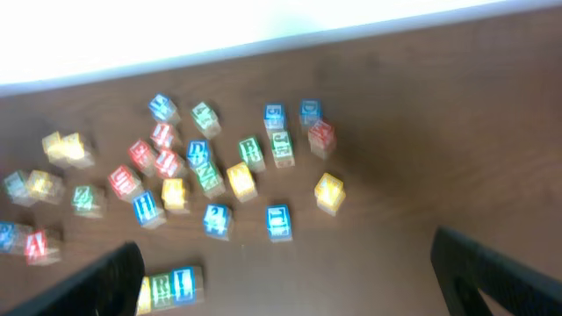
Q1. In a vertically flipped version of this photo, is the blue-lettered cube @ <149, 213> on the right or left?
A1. Left.

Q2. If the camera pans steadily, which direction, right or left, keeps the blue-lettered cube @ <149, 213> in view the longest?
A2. Left.

